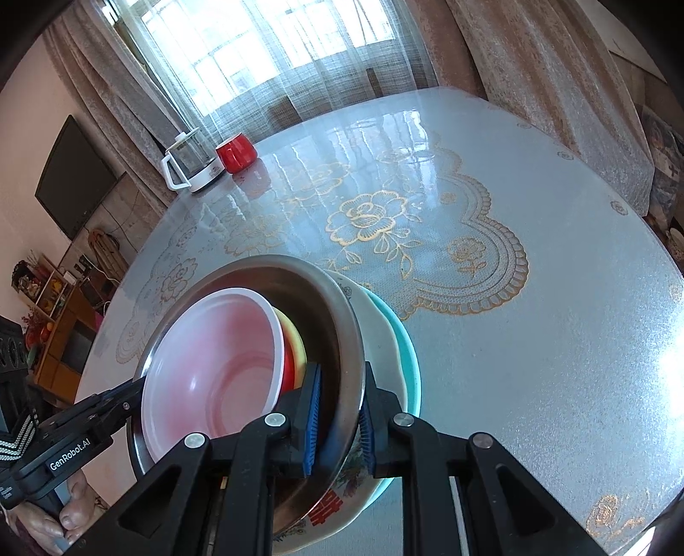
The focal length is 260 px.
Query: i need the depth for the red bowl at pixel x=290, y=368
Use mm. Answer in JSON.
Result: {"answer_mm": 110}
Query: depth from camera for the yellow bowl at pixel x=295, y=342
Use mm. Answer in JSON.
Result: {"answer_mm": 118}
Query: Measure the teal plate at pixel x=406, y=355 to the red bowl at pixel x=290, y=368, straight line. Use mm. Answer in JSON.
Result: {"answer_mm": 61}
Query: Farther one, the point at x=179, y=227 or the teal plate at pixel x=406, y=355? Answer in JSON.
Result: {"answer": "point at x=179, y=227"}
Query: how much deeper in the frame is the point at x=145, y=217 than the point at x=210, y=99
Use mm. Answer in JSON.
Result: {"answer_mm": 476}
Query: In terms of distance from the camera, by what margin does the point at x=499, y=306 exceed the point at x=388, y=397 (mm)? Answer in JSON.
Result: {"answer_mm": 66}
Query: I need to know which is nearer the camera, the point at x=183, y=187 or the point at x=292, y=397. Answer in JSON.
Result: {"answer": "point at x=292, y=397"}
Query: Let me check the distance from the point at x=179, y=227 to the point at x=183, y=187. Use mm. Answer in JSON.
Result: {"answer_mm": 169}
